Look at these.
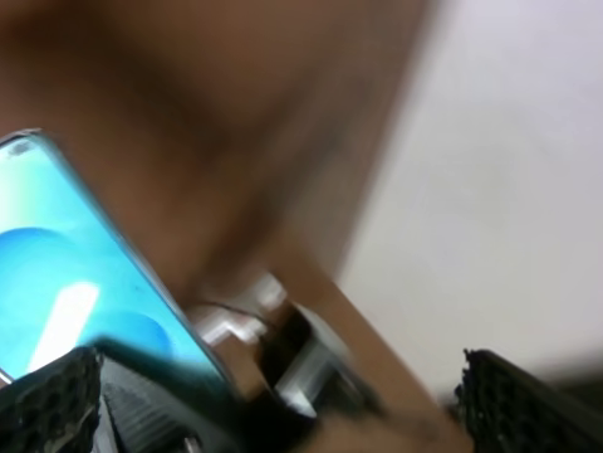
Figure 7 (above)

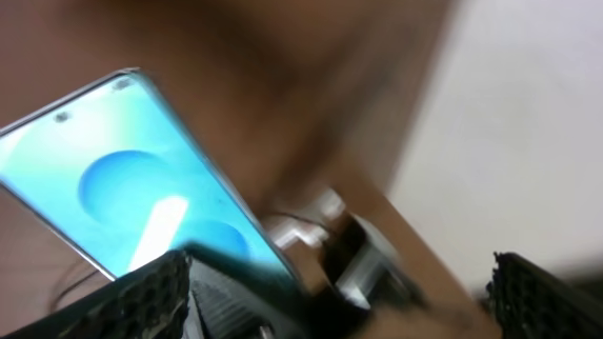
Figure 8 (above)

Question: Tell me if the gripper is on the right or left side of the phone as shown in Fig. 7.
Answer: Right

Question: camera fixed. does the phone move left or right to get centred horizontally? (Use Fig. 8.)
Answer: Right

